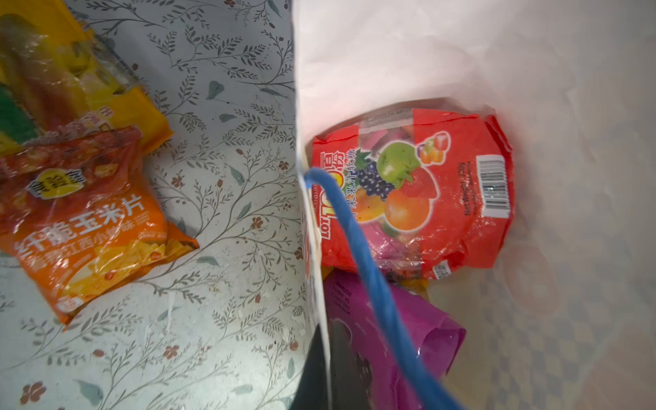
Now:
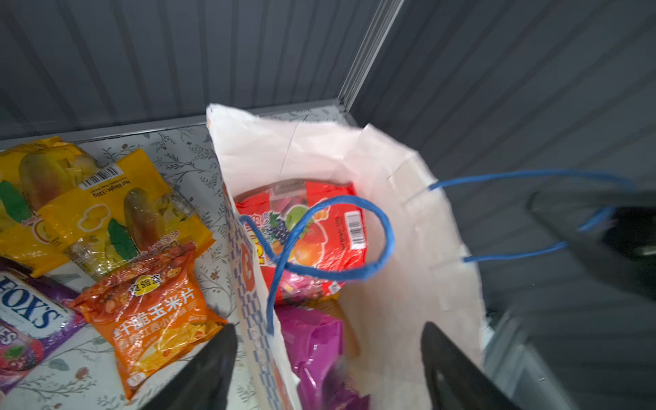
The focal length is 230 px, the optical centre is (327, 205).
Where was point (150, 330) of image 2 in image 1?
[79, 247]
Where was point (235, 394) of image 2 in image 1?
[210, 321]
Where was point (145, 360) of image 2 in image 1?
[78, 284]
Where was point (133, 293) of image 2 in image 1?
[37, 194]
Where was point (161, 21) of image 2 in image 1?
out of view
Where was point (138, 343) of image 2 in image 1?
[63, 263]
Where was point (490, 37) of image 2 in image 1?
out of view
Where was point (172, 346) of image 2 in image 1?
[117, 268]
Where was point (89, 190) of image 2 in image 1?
out of view
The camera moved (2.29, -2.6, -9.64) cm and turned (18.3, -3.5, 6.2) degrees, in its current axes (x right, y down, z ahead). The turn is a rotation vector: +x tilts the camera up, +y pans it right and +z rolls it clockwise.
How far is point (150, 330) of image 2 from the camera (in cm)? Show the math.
Same point in image 1: (79, 247)
Lens distortion: small, but non-square pixels can throw off triangulation
Estimated depth ≈ 28.7 cm
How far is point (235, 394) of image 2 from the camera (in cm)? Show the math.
Same point in image 1: (210, 321)
Lens distortion: small, but non-square pixels can throw off triangulation
Estimated depth ≈ 32.3 cm
